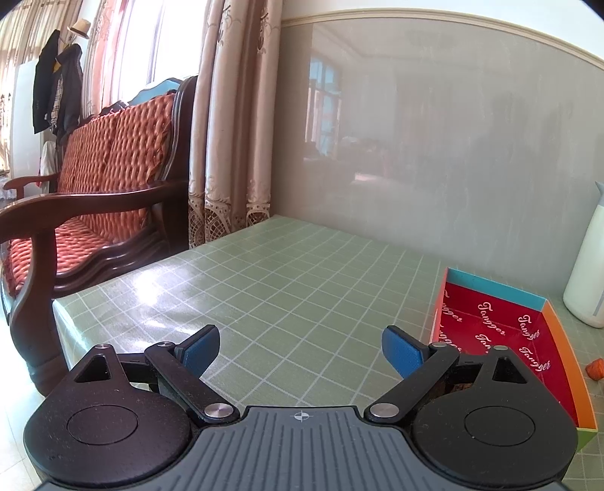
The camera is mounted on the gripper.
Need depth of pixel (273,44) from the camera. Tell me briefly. Close to 52.5 centimeters.
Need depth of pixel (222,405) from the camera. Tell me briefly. I'd estimate 6.2 centimeters.
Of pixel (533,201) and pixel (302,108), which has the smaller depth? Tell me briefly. That would be pixel (533,201).
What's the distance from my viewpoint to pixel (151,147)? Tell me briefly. Roughly 71.0 centimeters.
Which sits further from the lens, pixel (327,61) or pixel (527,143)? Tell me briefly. Pixel (327,61) sits farther back.
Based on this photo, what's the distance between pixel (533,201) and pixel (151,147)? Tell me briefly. About 98.7 centimeters, straight-line.
